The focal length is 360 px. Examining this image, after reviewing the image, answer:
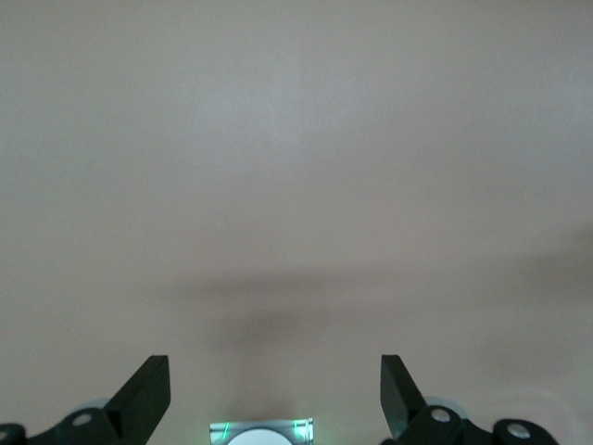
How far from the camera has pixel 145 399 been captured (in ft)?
0.415

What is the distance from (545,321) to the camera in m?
0.625

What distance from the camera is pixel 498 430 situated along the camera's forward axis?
0.324 feet

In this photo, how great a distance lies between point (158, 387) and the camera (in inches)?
5.51

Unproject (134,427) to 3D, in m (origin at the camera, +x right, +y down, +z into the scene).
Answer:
(-0.055, 0.067, 0.119)

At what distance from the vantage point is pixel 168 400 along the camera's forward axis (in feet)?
0.489

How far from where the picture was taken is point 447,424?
101 millimetres

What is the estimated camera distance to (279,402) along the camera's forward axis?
655 mm

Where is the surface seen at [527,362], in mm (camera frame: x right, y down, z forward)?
(410, 245, 640)

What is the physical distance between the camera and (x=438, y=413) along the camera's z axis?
0.352 feet

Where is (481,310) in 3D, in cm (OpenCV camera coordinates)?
(31.5, 14.5, 61.7)

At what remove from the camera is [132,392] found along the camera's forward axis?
0.120m
